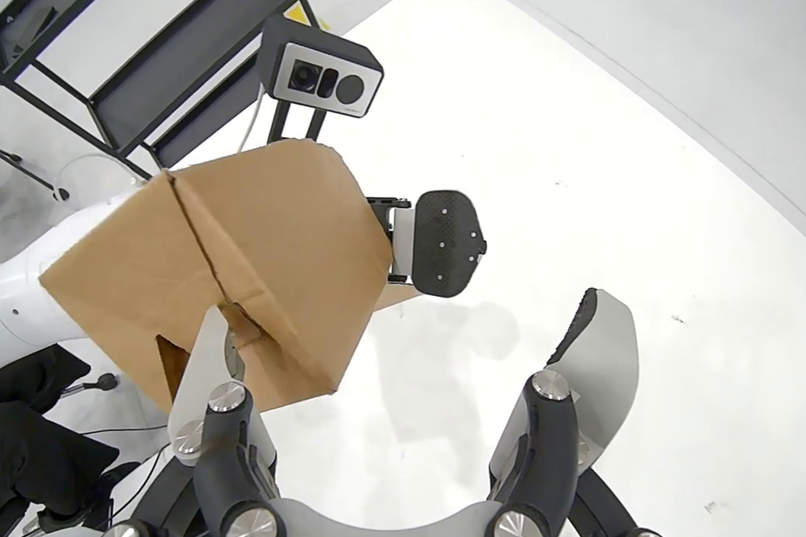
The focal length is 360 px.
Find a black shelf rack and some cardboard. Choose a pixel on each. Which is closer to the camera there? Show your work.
Black shelf rack: at (133, 104), depth ≈ 106.5 cm
Cardboard: at (207, 232), depth ≈ 11.8 cm
Comparison: 11.8 < 106.5
Answer: cardboard
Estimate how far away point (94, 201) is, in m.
1.391
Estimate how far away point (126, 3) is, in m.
1.763
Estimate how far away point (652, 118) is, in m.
0.383
